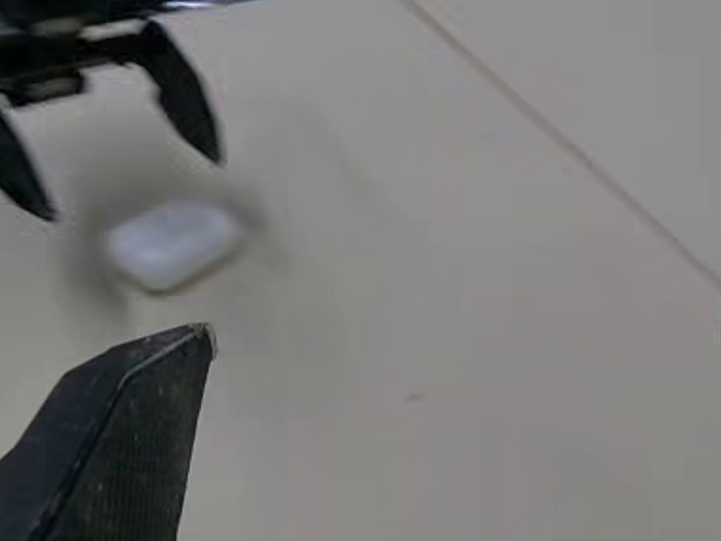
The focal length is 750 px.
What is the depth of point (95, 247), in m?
0.369
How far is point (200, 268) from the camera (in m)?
0.354
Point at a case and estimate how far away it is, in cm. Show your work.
Location: (173, 243)
Edge pixels: (114, 272), (236, 216)
Size in pixels = √((236 - 114)² + (272 - 216)²) = 134 px
Real size ≈ 6.6 cm
Depth = focal length × real size / size in pixels = 750 × 6.6 / 134 = 36.9 cm
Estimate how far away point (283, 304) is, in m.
0.331
